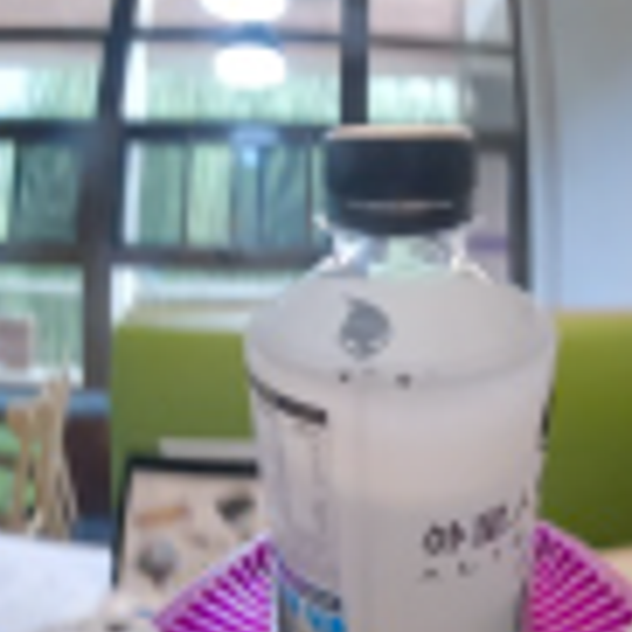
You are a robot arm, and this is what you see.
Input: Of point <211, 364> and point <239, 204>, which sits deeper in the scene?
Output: point <239, 204>
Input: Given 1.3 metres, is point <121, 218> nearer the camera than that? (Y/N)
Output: N
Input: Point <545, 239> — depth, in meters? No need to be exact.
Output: approximately 3.1 metres
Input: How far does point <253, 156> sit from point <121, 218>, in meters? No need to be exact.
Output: approximately 0.8 metres
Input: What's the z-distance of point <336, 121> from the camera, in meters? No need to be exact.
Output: approximately 3.1 metres
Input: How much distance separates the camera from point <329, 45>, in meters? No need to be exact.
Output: approximately 3.1 metres
